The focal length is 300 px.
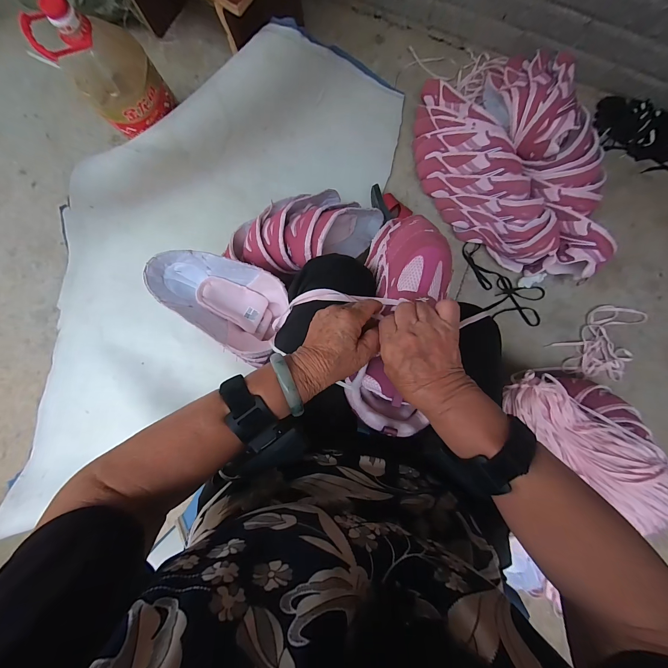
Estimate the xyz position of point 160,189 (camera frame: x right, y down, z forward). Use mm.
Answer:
(-429, -358, 730)

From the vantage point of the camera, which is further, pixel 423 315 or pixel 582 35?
pixel 582 35

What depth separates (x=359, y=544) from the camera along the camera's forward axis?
21.8cm

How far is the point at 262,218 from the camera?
0.622 metres

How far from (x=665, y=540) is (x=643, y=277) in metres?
0.708

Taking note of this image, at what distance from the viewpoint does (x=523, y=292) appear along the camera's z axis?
2.607ft

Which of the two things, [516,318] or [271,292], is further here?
[516,318]

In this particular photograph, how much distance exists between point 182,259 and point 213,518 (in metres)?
0.393

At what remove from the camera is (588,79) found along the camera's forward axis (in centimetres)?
75.2

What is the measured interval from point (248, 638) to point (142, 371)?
0.805 m

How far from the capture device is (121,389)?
79.9cm

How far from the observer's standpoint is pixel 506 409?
2.049 feet

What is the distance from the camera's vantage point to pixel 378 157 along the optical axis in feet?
2.791

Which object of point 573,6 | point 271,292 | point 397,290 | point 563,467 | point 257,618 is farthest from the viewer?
point 573,6

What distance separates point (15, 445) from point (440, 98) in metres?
1.459

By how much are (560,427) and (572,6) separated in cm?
90.9

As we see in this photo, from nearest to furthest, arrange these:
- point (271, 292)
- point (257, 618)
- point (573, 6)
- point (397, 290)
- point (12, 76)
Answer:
point (257, 618) → point (397, 290) → point (271, 292) → point (573, 6) → point (12, 76)

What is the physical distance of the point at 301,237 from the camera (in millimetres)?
583

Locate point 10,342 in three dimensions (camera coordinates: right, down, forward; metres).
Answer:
(-0.899, 0.022, 0.822)

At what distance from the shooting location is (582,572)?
21.0 cm

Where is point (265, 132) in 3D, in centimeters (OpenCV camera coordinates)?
(-17.6, -52.0, 76.2)

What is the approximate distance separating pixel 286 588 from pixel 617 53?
1179 millimetres

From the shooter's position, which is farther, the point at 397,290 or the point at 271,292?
the point at 271,292
